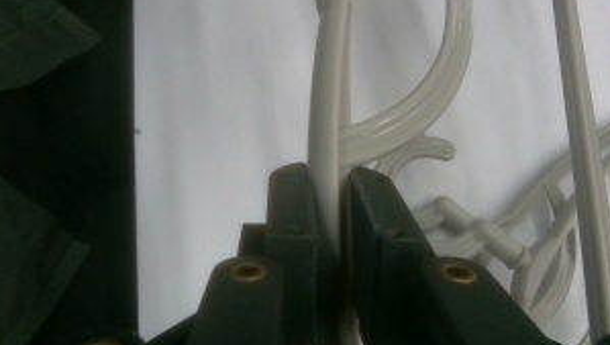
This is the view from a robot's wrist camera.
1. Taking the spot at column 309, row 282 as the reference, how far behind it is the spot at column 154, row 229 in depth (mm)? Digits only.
145
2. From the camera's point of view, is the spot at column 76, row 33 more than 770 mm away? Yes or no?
no
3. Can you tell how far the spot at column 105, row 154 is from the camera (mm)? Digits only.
303
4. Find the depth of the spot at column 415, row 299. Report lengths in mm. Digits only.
69
